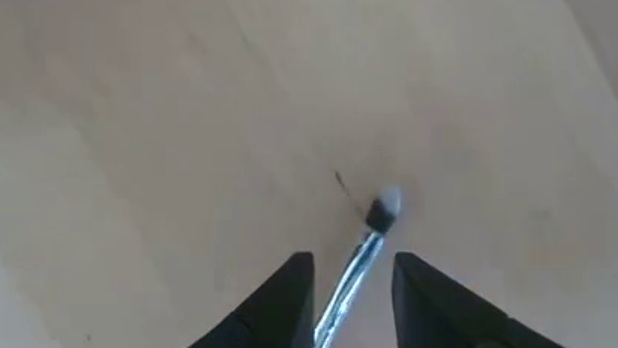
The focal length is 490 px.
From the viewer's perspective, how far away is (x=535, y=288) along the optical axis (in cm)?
13.9

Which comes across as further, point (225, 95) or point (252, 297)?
point (225, 95)

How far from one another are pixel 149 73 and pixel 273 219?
0.194 ft

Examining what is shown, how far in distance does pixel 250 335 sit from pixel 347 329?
8.7 cm

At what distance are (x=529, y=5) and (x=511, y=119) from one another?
0.03 m

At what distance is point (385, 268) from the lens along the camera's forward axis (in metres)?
0.14

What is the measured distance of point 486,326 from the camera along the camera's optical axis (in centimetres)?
7.1

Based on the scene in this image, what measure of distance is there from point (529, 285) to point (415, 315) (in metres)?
0.07

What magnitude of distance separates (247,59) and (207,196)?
43mm

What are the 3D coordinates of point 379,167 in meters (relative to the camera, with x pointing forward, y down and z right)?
(0.144, -0.002, 0.020)

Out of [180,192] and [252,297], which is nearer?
[252,297]

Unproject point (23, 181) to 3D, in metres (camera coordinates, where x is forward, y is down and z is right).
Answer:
(0.162, 0.003, -0.095)

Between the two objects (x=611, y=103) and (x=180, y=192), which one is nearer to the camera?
(x=611, y=103)

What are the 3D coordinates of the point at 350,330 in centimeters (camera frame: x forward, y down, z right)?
(14.7, 4.8, 1.3)

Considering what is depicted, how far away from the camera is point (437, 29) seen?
139 millimetres

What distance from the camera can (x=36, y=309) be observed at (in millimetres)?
164

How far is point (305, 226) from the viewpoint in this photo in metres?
0.15

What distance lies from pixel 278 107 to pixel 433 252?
6.3cm

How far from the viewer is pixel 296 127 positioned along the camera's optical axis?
14.7cm

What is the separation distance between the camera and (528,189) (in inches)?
5.42

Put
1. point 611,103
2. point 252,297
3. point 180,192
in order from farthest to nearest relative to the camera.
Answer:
point 180,192, point 611,103, point 252,297

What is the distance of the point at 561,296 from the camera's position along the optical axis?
0.14 m

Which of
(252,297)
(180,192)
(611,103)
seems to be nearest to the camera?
(252,297)
